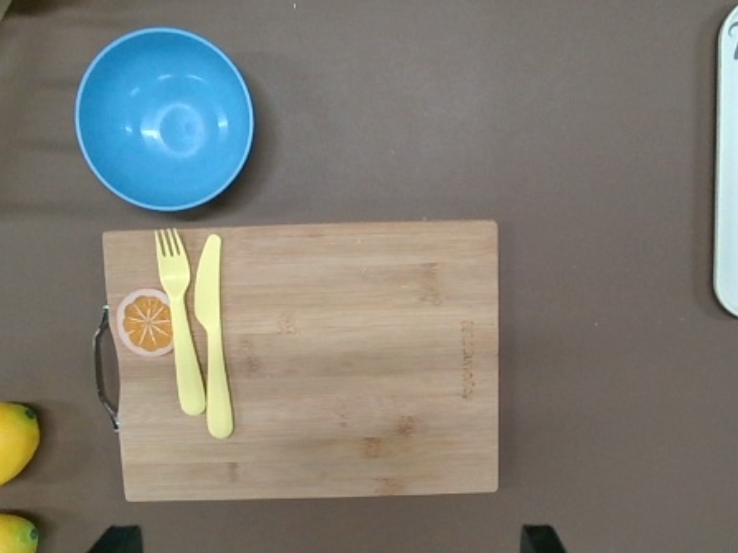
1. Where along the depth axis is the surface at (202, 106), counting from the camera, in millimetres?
I'd say 524 millimeters.
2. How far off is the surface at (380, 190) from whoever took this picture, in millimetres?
Close to 545 millimeters.
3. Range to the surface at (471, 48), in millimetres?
Close to 534 millimeters.
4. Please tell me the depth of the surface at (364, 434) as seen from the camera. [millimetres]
It's about 551 millimeters away.
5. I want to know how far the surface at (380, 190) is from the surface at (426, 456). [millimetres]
That's roughly 233 millimeters.
